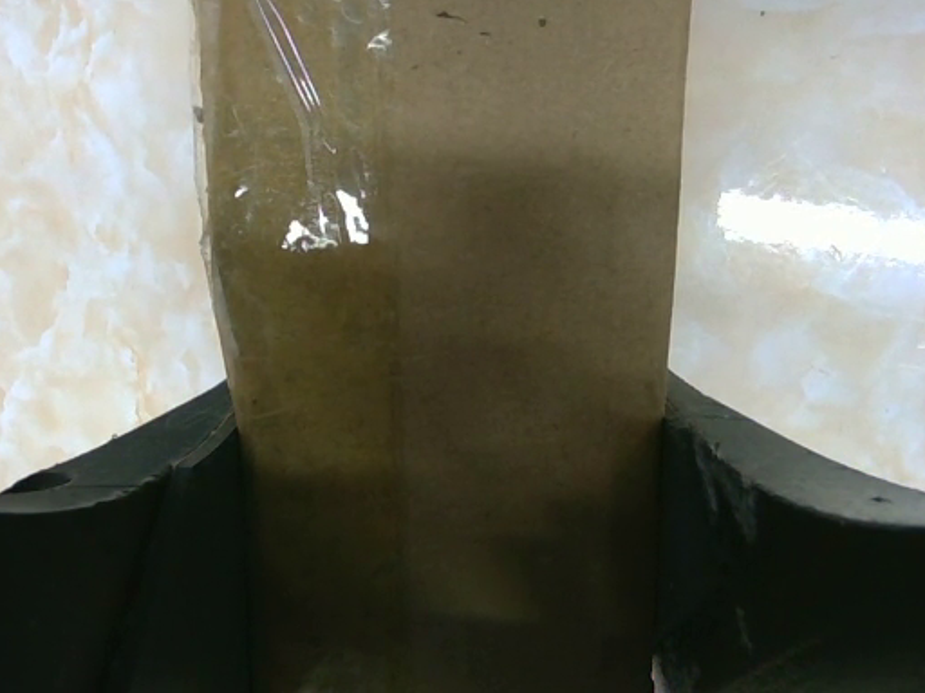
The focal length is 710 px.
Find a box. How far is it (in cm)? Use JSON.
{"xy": [445, 123], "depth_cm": 8.4}
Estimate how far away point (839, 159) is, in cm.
17.4
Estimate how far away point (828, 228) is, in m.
0.177
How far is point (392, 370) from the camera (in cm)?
9.0
